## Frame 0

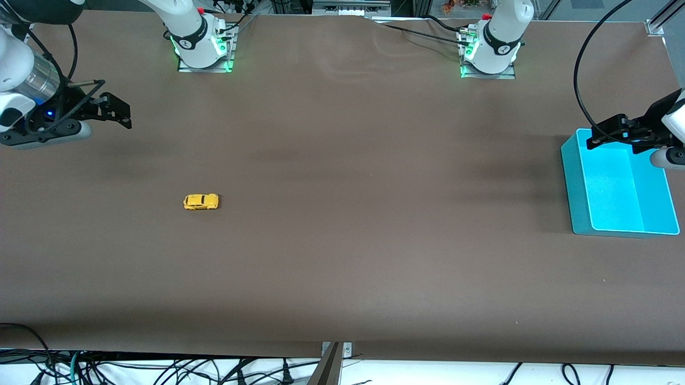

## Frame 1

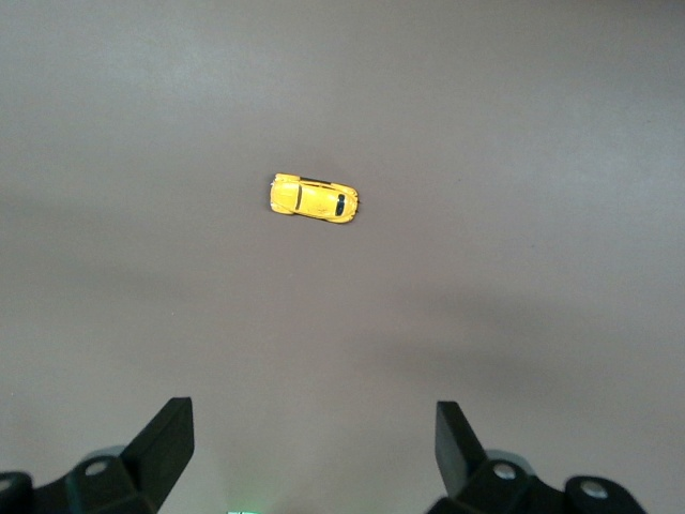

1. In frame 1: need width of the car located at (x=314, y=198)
My estimate is 0.045 m.
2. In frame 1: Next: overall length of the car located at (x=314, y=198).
It's about 0.109 m long.
